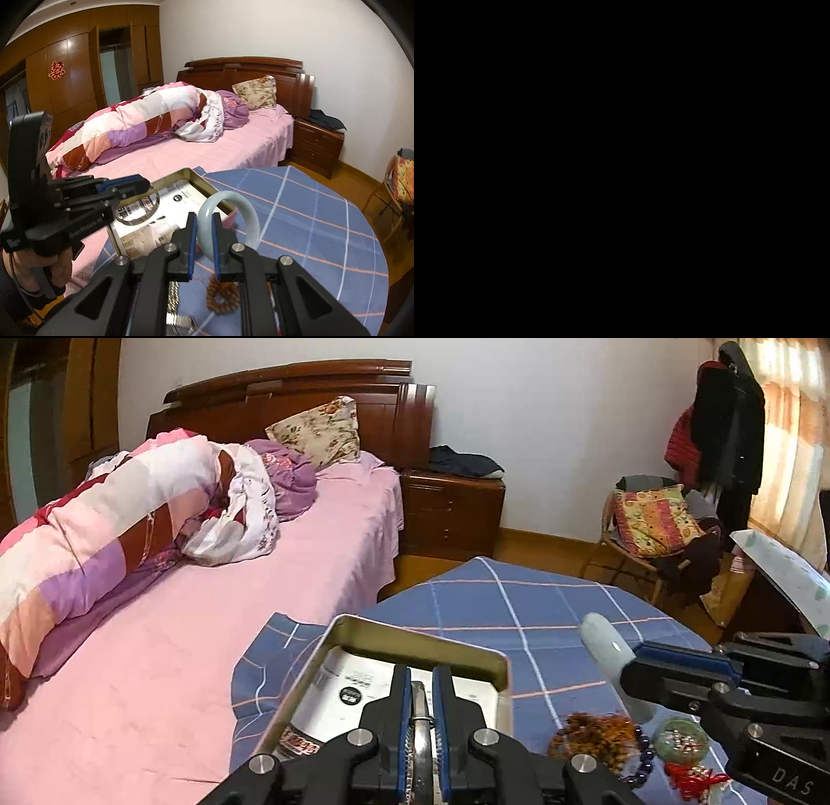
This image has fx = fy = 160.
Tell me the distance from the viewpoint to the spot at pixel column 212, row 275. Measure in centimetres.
Approx. 20.2 centimeters
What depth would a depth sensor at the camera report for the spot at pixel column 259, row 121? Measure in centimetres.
Approx. 117.6 centimeters
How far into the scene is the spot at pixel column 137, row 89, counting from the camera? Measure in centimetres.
Approx. 235.1 centimeters
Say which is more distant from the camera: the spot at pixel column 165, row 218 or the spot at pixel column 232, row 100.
The spot at pixel column 232, row 100
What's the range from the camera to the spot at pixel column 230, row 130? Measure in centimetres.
Approx. 103.0 centimeters
